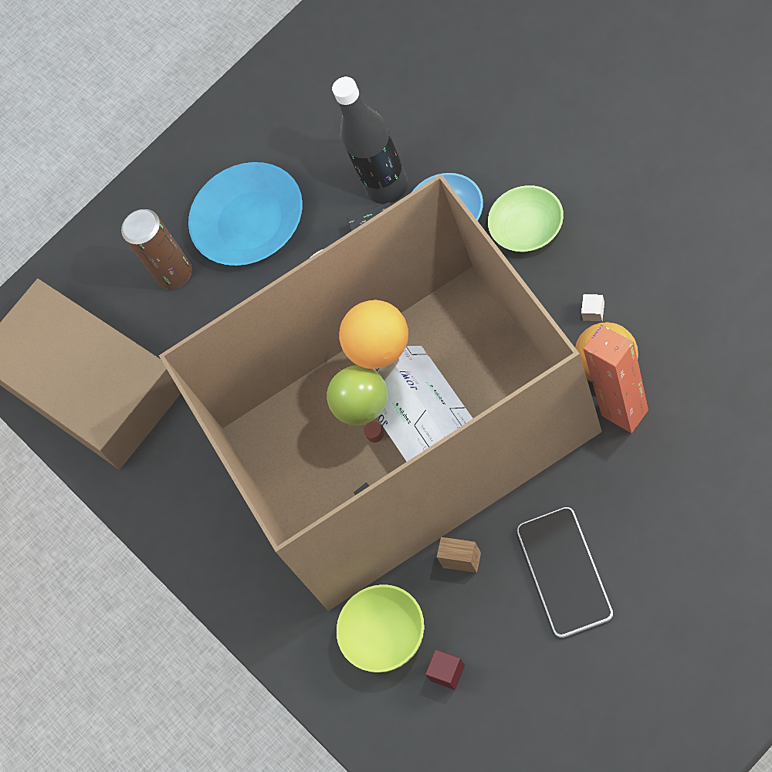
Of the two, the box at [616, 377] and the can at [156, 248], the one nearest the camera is the box.
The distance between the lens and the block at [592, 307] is 202 cm.
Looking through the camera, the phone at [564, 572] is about 189 cm away.
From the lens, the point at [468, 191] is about 214 cm away.
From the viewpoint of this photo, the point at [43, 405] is 209 cm away.
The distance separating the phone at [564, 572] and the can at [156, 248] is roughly 68 cm.
